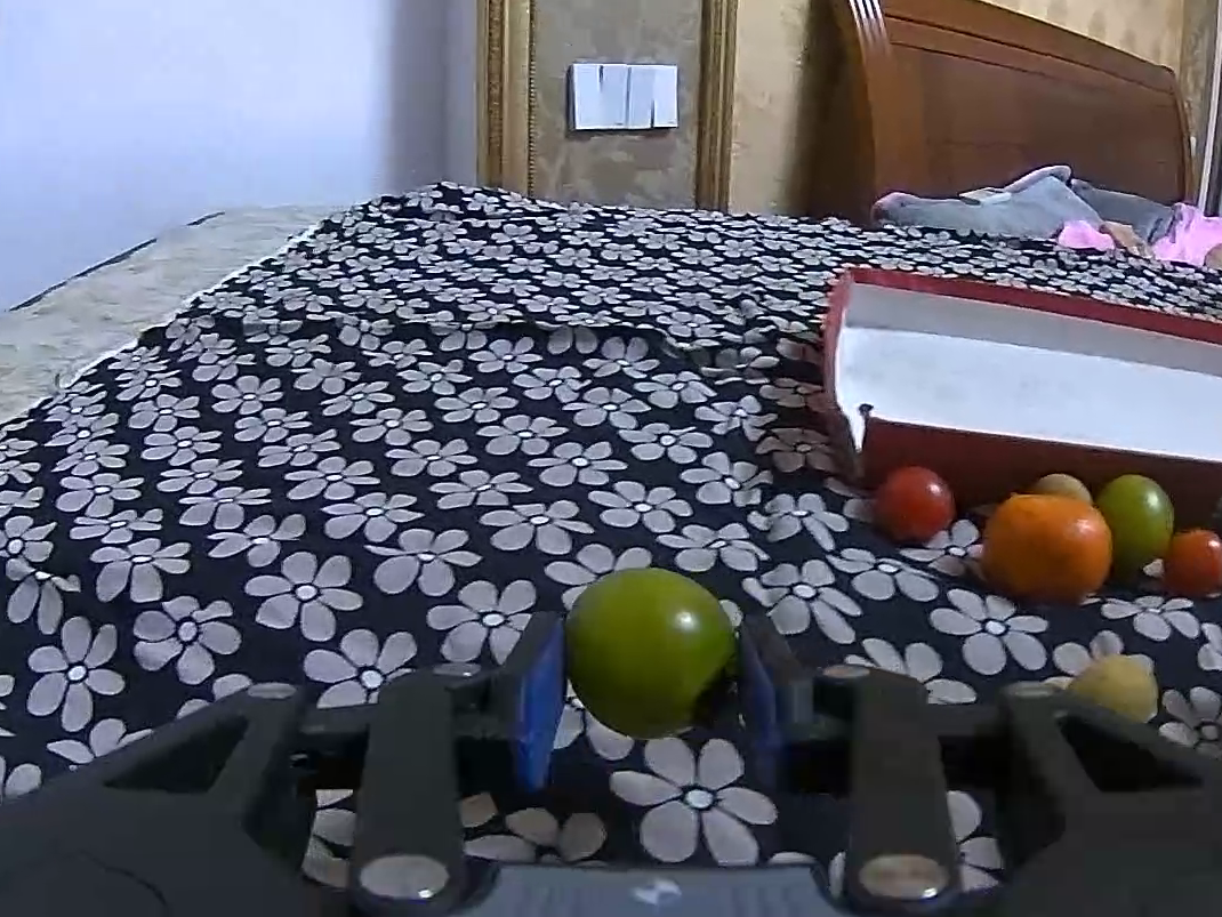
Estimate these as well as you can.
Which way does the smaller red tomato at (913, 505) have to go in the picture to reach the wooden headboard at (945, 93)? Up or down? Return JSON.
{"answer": "up"}
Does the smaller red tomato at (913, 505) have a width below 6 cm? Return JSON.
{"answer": true}
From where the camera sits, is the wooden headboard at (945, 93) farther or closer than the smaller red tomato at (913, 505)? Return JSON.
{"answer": "farther"}
